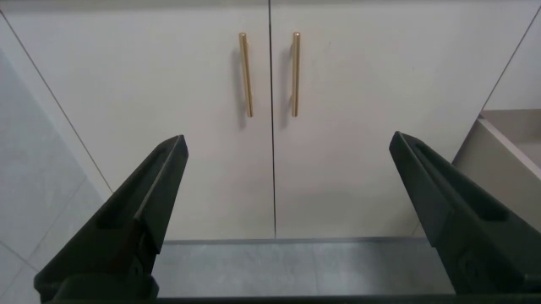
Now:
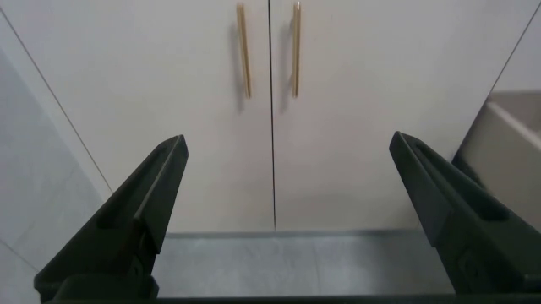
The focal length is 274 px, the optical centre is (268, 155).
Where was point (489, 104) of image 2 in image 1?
[481, 120]
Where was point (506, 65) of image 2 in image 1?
[496, 85]
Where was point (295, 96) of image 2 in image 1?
[295, 115]
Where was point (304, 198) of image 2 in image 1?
[304, 208]
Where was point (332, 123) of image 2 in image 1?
[330, 139]
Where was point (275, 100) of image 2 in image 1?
[275, 117]
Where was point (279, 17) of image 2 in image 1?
[279, 42]
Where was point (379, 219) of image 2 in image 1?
[376, 228]
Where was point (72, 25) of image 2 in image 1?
[83, 50]
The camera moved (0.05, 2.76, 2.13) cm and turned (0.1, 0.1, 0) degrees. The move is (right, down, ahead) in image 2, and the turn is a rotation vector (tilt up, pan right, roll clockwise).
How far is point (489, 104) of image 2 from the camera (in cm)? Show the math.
Match in image 1: (481, 120)
Lens distortion: too large to triangulate
Estimated depth ≈ 49.4 cm
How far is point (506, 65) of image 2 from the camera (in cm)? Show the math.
Match in image 1: (496, 85)
Lens distortion: too large to triangulate
Estimated depth ≈ 43.1 cm
